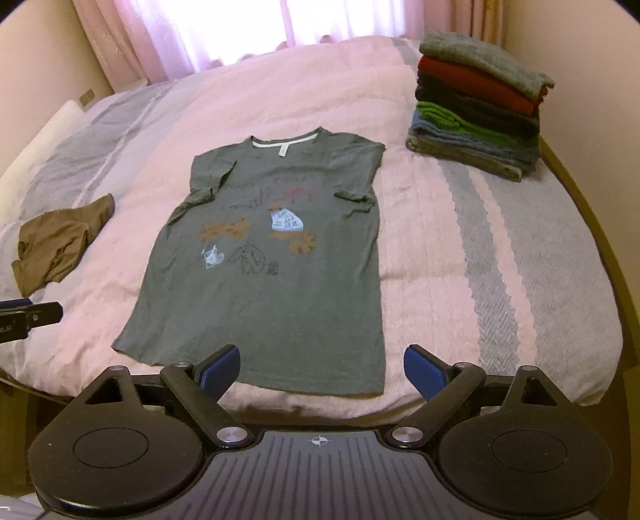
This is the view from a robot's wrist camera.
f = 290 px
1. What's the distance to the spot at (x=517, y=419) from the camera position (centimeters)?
5 cm
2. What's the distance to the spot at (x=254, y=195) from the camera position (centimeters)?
62 cm
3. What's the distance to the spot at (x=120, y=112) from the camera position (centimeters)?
105 cm
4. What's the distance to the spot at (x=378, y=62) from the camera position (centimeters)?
89 cm
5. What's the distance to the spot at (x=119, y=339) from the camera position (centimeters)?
48 cm
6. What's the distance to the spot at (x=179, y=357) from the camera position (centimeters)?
44 cm
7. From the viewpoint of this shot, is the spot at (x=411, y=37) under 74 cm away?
no
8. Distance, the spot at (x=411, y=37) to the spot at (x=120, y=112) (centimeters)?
181 cm
